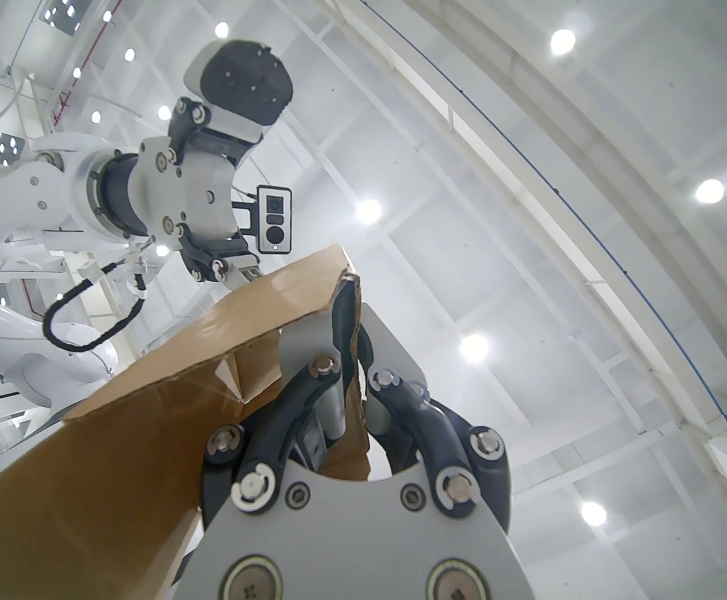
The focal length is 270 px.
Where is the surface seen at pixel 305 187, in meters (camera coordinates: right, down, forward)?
(-1.478, -3.651, 8.232)

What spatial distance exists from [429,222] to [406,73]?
3.344 m

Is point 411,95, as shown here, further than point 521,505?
No

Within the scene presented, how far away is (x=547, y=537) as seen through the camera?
6870 millimetres

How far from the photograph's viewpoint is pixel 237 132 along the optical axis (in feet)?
0.544

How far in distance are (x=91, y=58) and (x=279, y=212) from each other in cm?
1486.2

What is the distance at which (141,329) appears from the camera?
9662 millimetres

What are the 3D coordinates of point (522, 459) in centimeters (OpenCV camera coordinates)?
(464.2, 419.9, 722.7)

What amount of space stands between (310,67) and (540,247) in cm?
780.9

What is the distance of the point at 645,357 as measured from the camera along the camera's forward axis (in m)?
4.901

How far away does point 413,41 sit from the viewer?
558.7 cm

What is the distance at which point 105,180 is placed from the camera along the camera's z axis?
0.186 metres

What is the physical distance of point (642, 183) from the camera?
4.094 meters

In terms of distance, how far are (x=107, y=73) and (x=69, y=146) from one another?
14.399 meters

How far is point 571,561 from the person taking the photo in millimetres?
6327

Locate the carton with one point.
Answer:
(169, 397)

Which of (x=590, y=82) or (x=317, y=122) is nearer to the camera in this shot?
(x=590, y=82)

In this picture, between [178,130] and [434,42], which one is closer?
[178,130]
